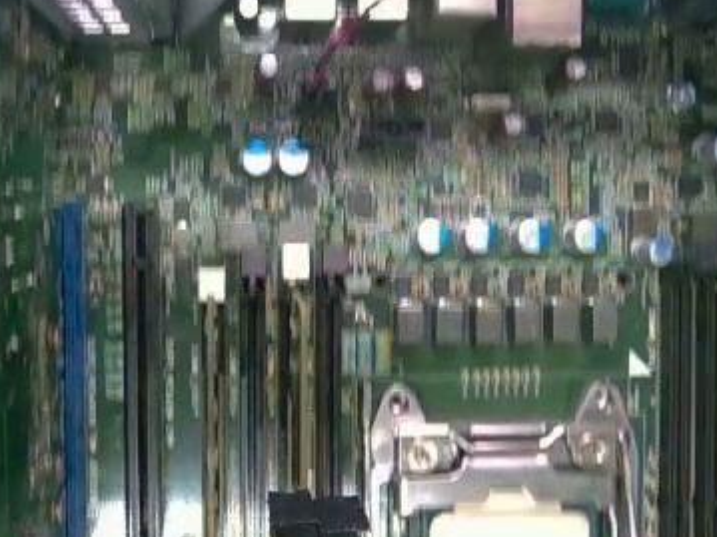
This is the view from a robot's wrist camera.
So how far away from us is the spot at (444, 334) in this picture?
Roughly 8.4 in.

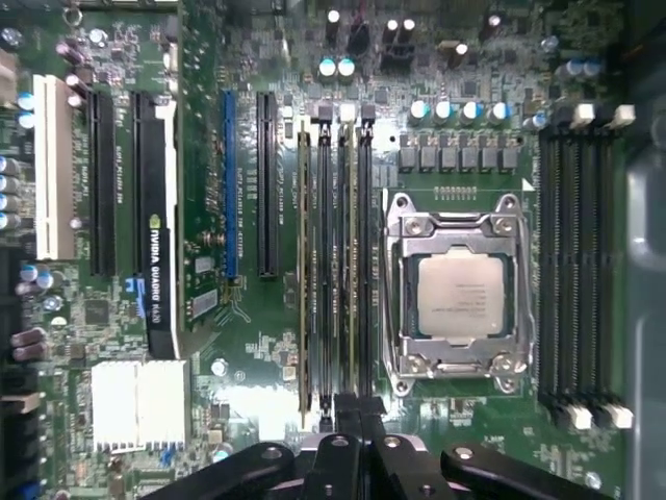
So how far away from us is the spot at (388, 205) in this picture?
Roughly 8.3 in.

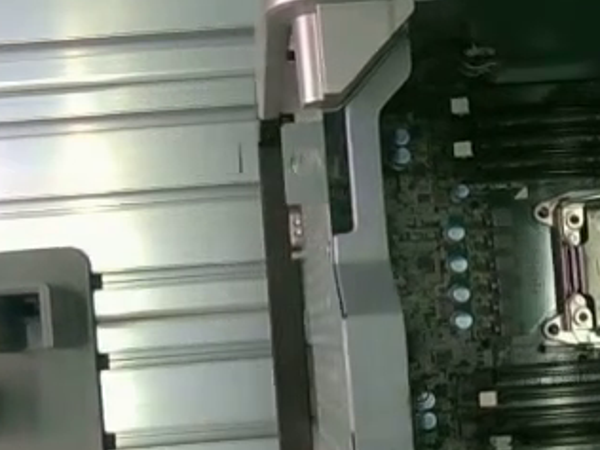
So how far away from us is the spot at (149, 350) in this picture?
Roughly 14.4 in.

